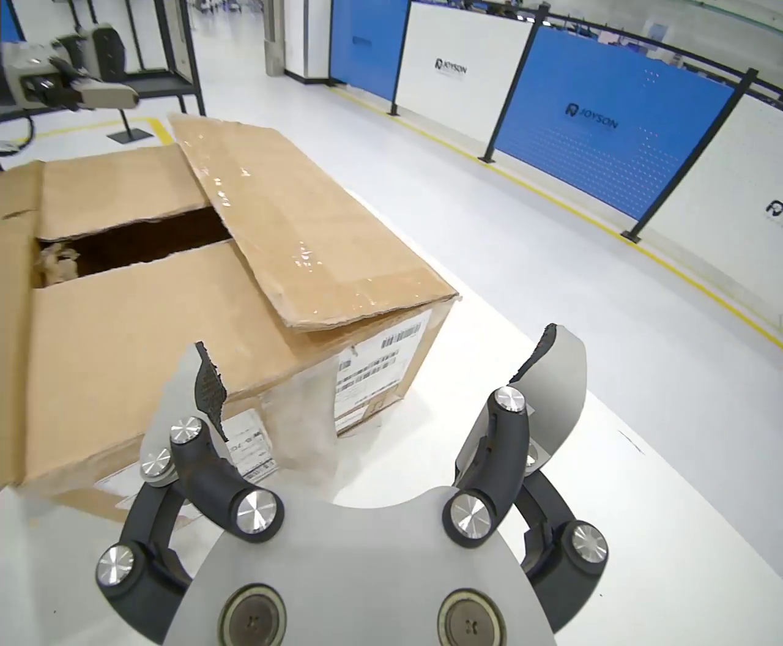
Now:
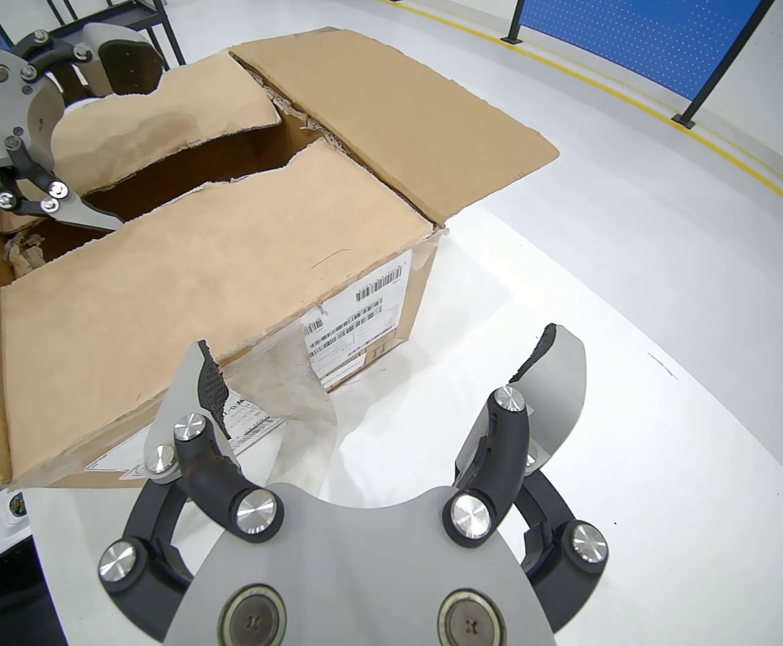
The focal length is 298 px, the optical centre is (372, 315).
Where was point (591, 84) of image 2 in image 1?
[552, 201]
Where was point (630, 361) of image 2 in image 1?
[604, 433]
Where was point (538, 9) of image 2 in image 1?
[509, 137]
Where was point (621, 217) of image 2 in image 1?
[580, 312]
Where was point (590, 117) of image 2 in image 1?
[551, 226]
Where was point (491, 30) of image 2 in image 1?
[470, 150]
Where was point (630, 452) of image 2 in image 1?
[611, 522]
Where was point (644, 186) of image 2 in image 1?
[599, 287]
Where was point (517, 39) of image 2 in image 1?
[491, 159]
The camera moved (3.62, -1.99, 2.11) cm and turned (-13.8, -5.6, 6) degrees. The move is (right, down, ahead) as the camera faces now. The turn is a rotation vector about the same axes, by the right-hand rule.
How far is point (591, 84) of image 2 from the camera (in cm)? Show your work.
Same point in image 1: (552, 201)
Lens distortion: too large to triangulate
Estimated depth ~ 191.1 cm
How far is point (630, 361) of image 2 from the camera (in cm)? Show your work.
Same point in image 1: (604, 433)
Lens distortion: too large to triangulate
Estimated depth ~ 29.6 cm
